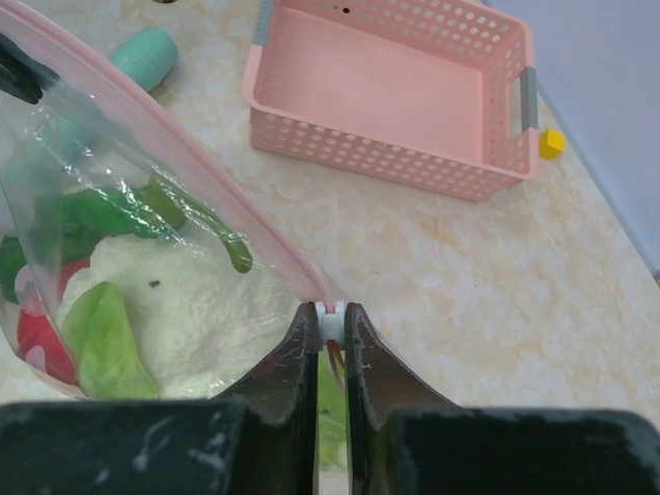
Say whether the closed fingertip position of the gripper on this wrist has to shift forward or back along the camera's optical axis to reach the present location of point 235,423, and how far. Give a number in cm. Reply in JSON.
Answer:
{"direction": "back", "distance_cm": 11.4}

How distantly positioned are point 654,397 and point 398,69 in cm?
49.0

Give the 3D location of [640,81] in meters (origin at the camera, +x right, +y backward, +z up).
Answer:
(0.372, -0.514, 0.198)

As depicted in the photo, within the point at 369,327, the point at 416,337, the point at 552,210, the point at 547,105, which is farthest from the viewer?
the point at 547,105

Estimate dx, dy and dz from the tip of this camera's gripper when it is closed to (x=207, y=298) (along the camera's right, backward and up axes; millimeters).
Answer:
(-50, -28, 1)

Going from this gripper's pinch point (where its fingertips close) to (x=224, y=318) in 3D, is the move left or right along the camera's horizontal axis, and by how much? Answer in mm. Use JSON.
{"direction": "left", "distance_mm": 44}

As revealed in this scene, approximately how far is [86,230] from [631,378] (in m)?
0.568

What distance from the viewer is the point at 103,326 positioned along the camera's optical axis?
0.568 feet

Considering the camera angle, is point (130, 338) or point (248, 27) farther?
point (248, 27)

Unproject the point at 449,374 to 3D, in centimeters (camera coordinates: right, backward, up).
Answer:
(12.0, -44.0, -12.8)

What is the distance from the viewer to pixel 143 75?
41.9 centimetres

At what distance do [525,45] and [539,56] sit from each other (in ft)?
0.481

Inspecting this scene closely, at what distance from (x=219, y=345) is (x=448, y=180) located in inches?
13.75

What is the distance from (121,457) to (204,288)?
5.91 inches

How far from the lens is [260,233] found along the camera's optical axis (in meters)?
0.148

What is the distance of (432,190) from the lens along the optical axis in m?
0.491

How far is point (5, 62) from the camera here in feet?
0.413

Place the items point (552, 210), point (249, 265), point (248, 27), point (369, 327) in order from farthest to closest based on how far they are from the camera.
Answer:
1. point (552, 210)
2. point (248, 27)
3. point (249, 265)
4. point (369, 327)

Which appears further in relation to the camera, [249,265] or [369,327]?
[249,265]

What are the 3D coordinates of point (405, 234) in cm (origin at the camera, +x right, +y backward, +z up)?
(8.1, -47.5, 1.4)

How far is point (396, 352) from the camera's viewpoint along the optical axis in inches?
17.06

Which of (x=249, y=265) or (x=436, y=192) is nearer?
(x=249, y=265)

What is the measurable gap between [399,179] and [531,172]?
0.134 metres

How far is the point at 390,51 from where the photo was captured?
0.544 meters

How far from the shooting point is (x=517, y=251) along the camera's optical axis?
507 mm

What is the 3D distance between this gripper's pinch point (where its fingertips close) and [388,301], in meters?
0.305

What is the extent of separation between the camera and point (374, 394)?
76mm
